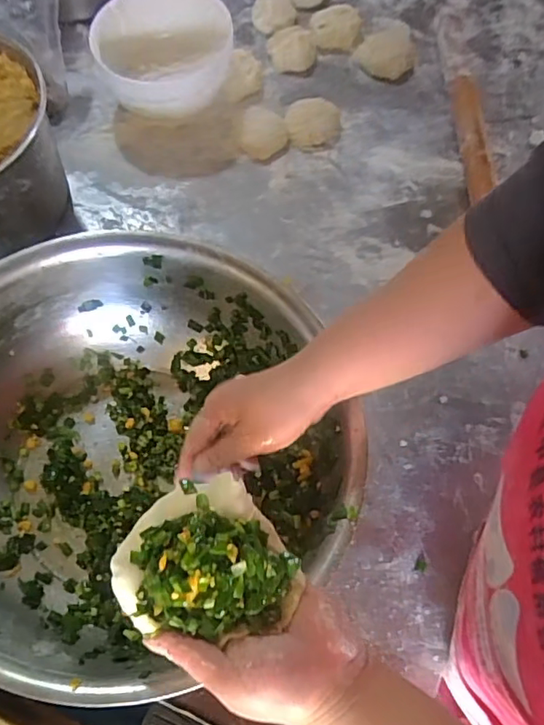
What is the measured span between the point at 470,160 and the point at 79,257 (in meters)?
0.463

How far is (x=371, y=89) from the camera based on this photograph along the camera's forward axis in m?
0.794

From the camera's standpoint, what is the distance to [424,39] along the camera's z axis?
832 mm

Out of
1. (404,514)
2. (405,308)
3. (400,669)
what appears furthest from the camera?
(404,514)

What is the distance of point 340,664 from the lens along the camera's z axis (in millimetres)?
294

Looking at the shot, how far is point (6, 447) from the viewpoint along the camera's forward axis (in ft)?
1.669

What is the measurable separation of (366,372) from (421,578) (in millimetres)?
221

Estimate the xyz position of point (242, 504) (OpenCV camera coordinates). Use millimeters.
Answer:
(-19, 91, 330)

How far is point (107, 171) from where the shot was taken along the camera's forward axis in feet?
2.294

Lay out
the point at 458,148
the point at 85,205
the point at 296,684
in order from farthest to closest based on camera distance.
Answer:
the point at 458,148
the point at 85,205
the point at 296,684

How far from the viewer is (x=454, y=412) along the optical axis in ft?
1.896

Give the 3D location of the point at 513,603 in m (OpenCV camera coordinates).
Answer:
(0.134, 0.138, 0.303)

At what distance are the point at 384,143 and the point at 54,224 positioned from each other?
405 millimetres

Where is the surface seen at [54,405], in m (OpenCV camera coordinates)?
(-0.220, 0.049, 0.541)

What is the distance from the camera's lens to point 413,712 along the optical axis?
0.946 ft

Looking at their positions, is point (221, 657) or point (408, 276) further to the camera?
point (408, 276)

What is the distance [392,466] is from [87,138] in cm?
53.5

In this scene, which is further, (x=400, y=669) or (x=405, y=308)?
(x=400, y=669)

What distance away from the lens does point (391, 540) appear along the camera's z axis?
508 millimetres

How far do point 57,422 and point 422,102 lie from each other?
59.2cm

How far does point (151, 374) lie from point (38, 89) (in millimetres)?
310

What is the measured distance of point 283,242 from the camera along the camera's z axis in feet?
2.190

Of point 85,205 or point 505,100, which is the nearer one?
point 85,205
